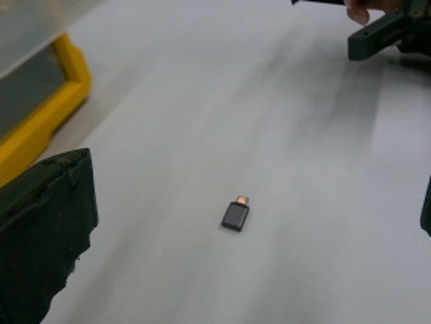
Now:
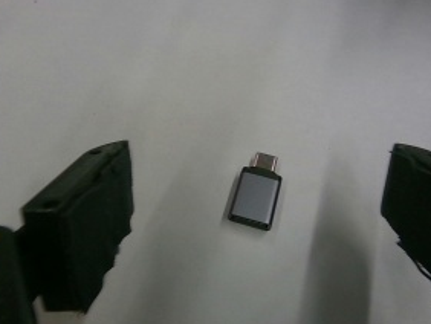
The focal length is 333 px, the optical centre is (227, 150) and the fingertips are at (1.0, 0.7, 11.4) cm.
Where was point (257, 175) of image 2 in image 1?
[237, 205]
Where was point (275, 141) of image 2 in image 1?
[249, 190]
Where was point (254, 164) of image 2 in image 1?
[237, 200]
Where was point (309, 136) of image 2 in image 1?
[268, 189]
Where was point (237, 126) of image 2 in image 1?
[231, 183]
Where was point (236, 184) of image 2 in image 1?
[227, 209]
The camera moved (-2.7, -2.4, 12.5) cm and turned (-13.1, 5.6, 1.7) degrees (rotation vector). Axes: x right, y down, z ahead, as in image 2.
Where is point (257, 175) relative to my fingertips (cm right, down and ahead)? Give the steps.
Match in image 1: (237, 205)
Lens distortion: small
With the camera's turn undone = (237, 205) rotated by (13.1, -5.6, -1.7) degrees = (205, 128)
Shift in x = 205 − 257 = -52 px
Pixels from centre = 205 − 227 = -22 px
Depth = (focal length × move right − pixels from centre × move ahead) / shift = (333 × (-2.7) − (-22) × 12.5) / (-52) = (-899.1 − (-275)) / (-52) = -624.1 / (-52) = 12.0 cm
Right of the camera = (x − centre x) × depth / focal length = (257 − 227) × 12.0 / 333 = 1.1 cm
Down from the camera = (y − centre y) × depth / focal length = (175 − 150) × 12.0 / 333 = 0.9 cm
Offset = (right, down, depth) − fingertips = (1.1, 0.9, 12.0) − (1.0, 0.7, 11.4) = (0.1, 0.2, 0.6) cm
Between the fingers? maybe
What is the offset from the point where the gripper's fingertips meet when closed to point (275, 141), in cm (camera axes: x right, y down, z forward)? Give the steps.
Match in image 1: (249, 190)
Lens distortion: small
With the camera's turn undone = (249, 190) rotated by (13.1, -5.6, -1.7) degrees = (216, 113)
Shift in x = 216 − 275 = -59 px
Pixels from centre = 216 − 227 = -11 px
Depth = (focal length × move right − pixels from centre × move ahead) / shift = (333 × (-2.7) − (-11) × 12.5) / (-59) = (-899.1 − (-137.5)) / (-59) = -761.6 / (-59) = 12.9 cm
Right of the camera = (x − centre x) × depth / focal length = (275 − 227) × 12.9 / 333 = 1.9 cm
Down from the camera = (y − centre y) × depth / focal length = (141 − 150) × 12.9 / 333 = -0.3 cm
Offset = (right, down, depth) − fingertips = (1.9, -0.3, 12.9) − (1.0, 0.7, 11.4) = (0.9, -1.0, 1.5) cm
Between the fingers? no
